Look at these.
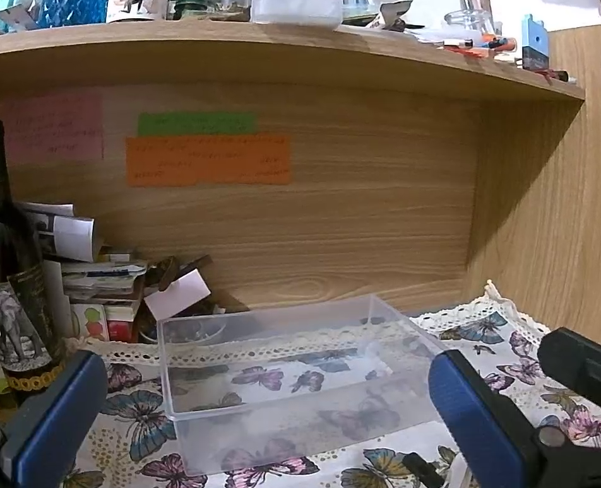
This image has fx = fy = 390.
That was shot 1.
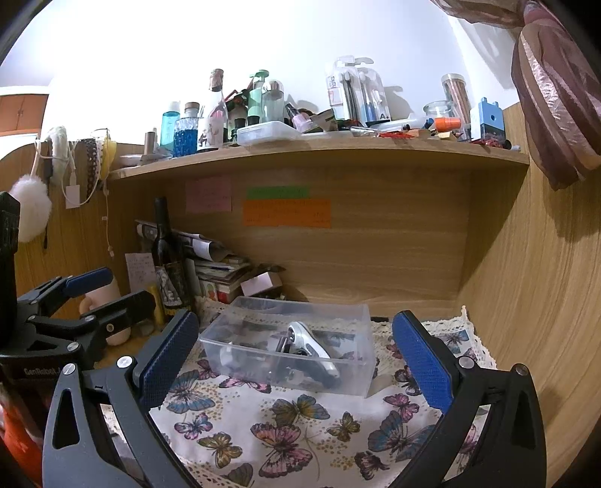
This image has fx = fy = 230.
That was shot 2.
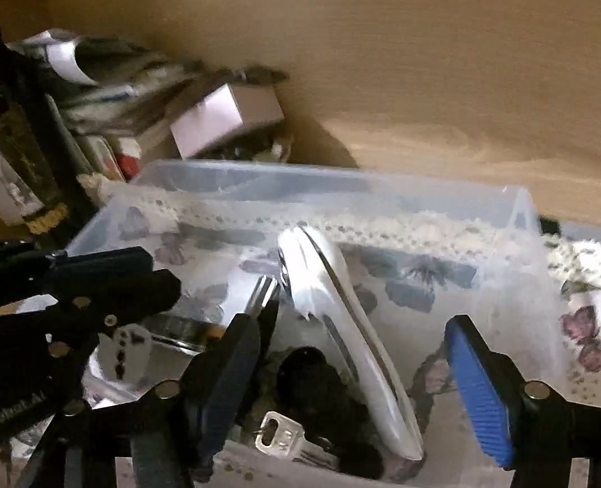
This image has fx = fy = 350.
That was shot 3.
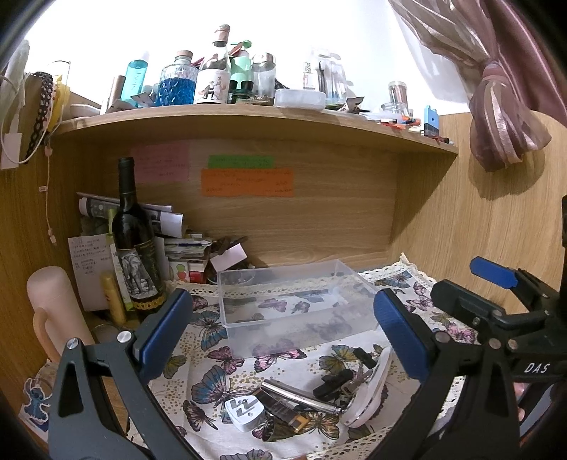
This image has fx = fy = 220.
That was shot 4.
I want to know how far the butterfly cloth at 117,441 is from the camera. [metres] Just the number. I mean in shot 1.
0.284
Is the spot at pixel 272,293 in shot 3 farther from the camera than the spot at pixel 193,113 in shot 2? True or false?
False.
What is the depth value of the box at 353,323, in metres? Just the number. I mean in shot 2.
0.427
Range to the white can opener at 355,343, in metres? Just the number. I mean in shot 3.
0.159
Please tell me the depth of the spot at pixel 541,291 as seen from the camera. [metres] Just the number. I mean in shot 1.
0.457
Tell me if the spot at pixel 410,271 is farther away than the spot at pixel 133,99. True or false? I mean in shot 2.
False.
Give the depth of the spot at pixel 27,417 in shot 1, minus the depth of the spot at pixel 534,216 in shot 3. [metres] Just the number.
-0.076
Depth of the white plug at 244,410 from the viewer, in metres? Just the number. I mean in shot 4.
0.165
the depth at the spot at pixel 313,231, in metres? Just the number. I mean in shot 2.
0.503
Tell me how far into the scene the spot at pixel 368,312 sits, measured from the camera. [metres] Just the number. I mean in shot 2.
0.376
